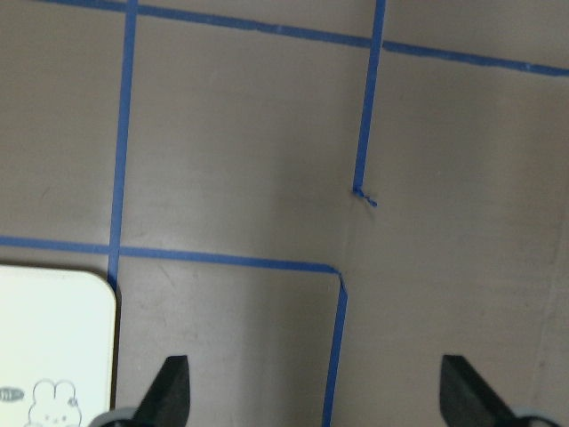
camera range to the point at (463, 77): 0.428 metres
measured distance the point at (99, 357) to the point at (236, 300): 0.152 metres
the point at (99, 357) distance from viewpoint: 0.425 metres
